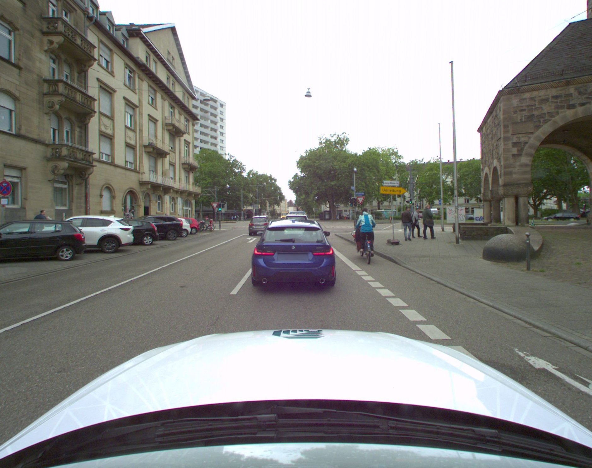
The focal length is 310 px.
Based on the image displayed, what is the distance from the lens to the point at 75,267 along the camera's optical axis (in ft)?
34.8

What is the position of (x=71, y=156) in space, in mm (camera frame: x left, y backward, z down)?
(13480, -17969, -4591)

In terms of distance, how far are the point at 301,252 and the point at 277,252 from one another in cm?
47

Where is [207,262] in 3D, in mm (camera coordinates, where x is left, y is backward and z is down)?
(3049, -10534, 933)

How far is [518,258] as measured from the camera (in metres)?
8.60

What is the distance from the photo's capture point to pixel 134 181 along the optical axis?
88.8 feet

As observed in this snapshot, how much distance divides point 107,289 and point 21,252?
21.5ft

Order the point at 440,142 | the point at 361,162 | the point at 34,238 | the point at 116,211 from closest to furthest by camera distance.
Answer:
the point at 34,238 → the point at 440,142 → the point at 116,211 → the point at 361,162

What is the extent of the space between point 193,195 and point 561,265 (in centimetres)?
3940

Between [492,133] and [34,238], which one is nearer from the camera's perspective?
[34,238]

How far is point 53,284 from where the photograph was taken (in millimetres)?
7712

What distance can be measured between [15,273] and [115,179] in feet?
56.7

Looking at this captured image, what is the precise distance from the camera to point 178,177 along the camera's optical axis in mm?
37800

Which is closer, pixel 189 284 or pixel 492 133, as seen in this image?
pixel 189 284

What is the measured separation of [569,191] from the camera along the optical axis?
59091 millimetres

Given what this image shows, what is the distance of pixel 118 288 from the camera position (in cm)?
685

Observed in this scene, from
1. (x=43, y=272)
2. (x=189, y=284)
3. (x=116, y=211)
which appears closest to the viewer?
(x=189, y=284)

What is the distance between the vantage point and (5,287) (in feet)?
24.1

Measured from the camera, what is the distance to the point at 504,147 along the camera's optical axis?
536 inches

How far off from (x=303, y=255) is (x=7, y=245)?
10828mm

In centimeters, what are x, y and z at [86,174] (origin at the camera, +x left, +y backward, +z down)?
(1372, -1968, -386)

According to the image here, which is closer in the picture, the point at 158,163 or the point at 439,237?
the point at 439,237

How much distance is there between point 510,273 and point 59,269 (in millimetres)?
12937
